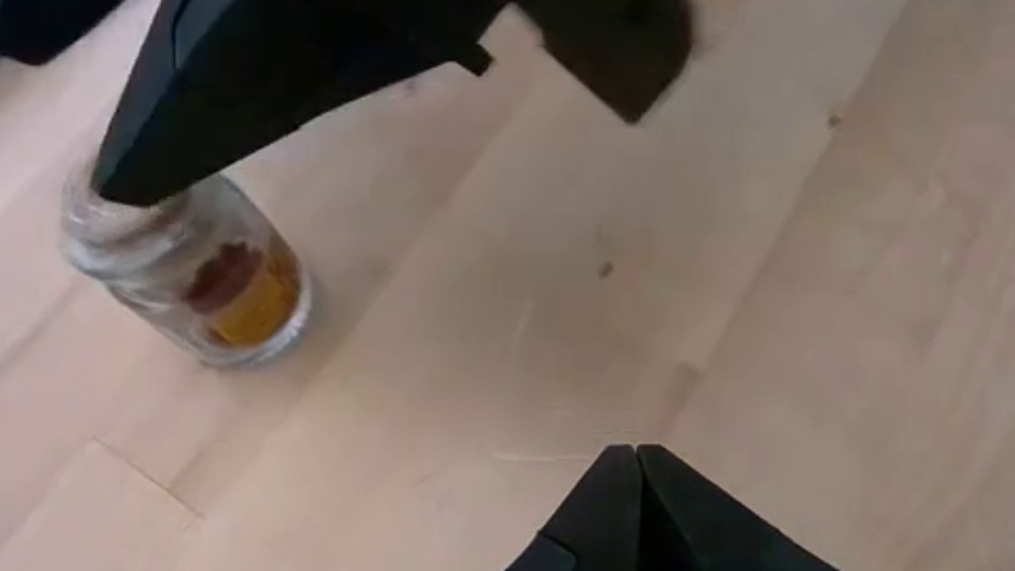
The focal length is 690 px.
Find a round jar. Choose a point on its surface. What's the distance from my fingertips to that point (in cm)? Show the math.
Where the fingertips would meet: pixel (625, 484), depth ≈ 11.0 cm
Round jar: pixel (191, 259), depth ≈ 15.7 cm
Ahead = object depth - fingertip depth = 15.7 - 11.0 = 4.7 cm
Right of the fingertips ≈ -9.5 cm
Down from the fingertips ≈ -4.3 cm
Total distance = √(ahead² + right² + down²) = √(4.7² + (-9.5)² + (-4.3)²) = 11.4 cm
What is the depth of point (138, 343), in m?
0.202
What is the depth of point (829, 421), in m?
0.166
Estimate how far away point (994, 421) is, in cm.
16.1
